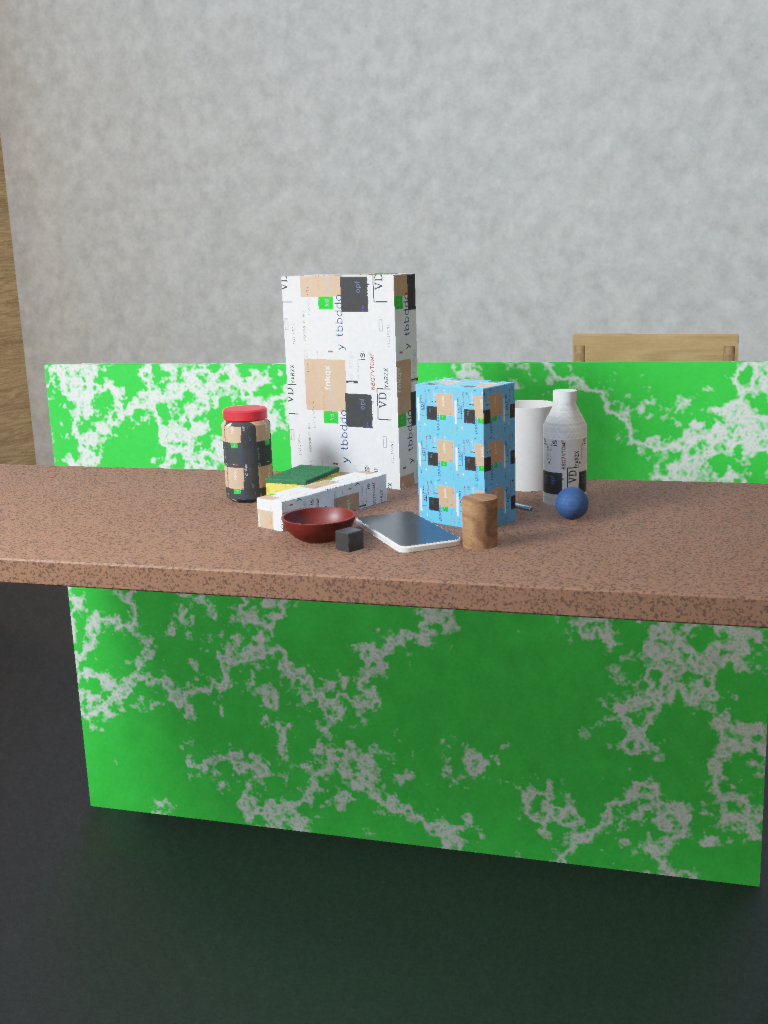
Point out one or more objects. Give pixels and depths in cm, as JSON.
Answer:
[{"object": "box", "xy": [353, 373], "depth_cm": 157.0}, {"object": "phone", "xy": [407, 532], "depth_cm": 131.1}]

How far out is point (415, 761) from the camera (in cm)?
210.2

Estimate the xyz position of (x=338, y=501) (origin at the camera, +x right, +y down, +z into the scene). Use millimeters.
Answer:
(-57, -13, 1434)

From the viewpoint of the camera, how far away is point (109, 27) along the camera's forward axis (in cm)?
484.9

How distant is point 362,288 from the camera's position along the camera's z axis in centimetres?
153.2

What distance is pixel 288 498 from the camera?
137.3 centimetres

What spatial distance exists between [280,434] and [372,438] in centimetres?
48.1

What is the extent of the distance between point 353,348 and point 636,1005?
104.6 cm

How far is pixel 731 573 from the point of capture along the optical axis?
114.0 cm

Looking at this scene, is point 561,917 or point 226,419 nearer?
point 226,419

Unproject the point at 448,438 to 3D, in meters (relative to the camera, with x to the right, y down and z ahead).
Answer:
(0.076, -0.087, 1.341)

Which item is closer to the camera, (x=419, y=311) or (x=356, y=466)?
(x=356, y=466)

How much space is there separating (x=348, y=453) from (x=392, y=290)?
240 mm

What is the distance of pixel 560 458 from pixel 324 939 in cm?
94.0

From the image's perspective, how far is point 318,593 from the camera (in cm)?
119.2

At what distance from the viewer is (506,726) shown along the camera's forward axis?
203.4 cm

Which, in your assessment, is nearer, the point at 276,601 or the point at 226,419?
the point at 226,419

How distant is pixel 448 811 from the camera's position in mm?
2107
